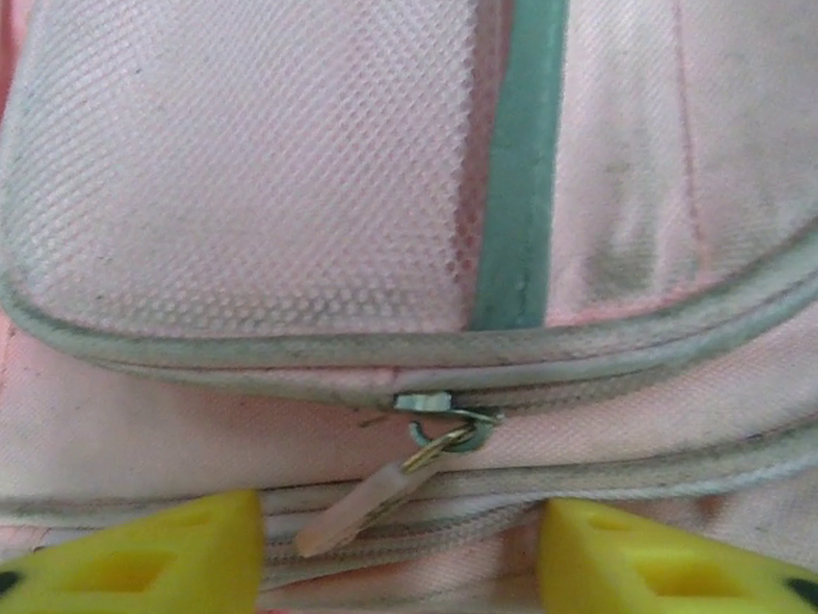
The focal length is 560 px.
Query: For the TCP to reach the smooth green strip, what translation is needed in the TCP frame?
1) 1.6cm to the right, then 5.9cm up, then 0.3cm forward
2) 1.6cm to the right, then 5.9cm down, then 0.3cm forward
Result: 1)
